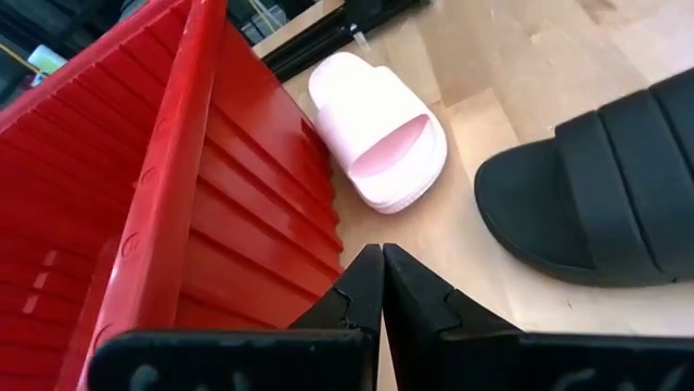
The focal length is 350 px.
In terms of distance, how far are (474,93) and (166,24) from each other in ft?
0.953

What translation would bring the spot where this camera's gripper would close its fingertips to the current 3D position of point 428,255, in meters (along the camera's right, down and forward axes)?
(0.054, 0.027, 0.178)

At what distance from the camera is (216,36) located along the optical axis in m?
0.227

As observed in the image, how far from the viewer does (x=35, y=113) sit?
35.6 cm

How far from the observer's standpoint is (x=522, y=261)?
240mm

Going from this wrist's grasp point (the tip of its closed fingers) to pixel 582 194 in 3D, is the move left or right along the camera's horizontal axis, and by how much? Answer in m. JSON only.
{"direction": "right", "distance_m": 0.122}

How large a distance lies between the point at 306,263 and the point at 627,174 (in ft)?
0.659

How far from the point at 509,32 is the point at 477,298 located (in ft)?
0.891

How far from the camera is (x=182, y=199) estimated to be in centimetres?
14.2

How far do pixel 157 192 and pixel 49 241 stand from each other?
48.4 centimetres

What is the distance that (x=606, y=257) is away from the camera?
7.62 inches

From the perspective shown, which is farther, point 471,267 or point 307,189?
point 307,189

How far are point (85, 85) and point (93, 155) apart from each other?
0.102 metres

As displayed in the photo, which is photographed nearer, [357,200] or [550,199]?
[550,199]

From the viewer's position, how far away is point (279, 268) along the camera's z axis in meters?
0.213

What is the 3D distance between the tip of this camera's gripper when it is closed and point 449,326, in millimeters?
51

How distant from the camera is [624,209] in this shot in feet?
0.594

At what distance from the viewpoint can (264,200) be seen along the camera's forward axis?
23.2 cm

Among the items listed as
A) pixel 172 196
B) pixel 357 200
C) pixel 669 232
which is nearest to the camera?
pixel 172 196

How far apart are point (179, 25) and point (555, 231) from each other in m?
0.343

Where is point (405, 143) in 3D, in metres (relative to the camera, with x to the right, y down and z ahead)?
(0.051, -0.052, 0.329)

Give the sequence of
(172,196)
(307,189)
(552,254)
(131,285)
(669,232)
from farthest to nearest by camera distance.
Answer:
(307,189), (552,254), (669,232), (172,196), (131,285)

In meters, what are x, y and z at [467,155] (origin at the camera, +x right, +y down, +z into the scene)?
(0.105, -0.039, 0.313)

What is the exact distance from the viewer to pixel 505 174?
0.256 m

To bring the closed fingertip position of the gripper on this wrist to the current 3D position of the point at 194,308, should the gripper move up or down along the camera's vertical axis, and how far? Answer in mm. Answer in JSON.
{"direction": "down", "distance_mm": 26}

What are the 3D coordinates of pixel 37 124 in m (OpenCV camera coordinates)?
(-0.328, -0.079, 0.364)

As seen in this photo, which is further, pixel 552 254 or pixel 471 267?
pixel 471 267
